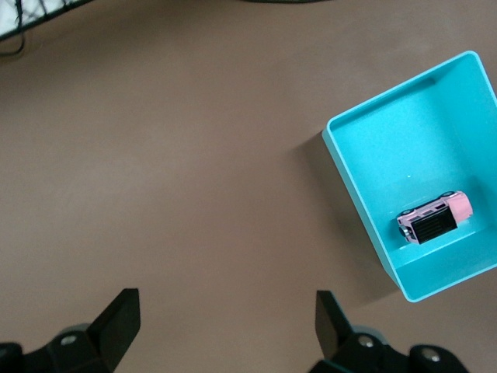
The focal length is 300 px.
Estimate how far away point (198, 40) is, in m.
0.548
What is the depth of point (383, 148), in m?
0.555
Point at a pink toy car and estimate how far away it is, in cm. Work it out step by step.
Location: (432, 219)
Opposite edges: (400, 232), (469, 202)
Span in the image = sqrt((469 - 400)**2 + (232 - 202)**2) = 75 px
Physical span ~ 13.2 cm
Distance = focal length * physical span / span in the image = 300 * 13.2 / 75 = 52.8 cm
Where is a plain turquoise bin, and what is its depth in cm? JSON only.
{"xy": [420, 141], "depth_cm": 55.2}
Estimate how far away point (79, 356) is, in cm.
9.6
